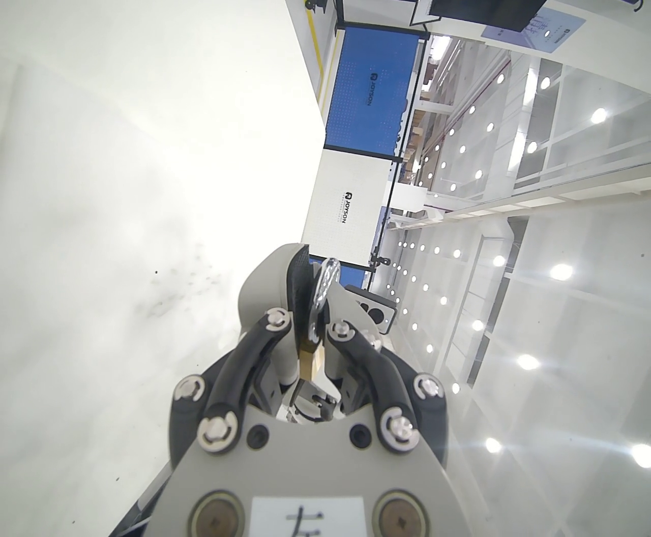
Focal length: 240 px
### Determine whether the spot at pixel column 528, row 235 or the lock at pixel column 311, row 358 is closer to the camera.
lock at pixel column 311, row 358

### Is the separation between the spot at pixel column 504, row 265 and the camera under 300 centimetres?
Nope

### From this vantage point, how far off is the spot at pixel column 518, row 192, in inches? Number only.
181.5

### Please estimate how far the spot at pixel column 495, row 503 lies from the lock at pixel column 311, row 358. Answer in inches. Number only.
262.9

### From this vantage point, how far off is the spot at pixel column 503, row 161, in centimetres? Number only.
480.2

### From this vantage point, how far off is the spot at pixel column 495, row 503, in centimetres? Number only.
401.3

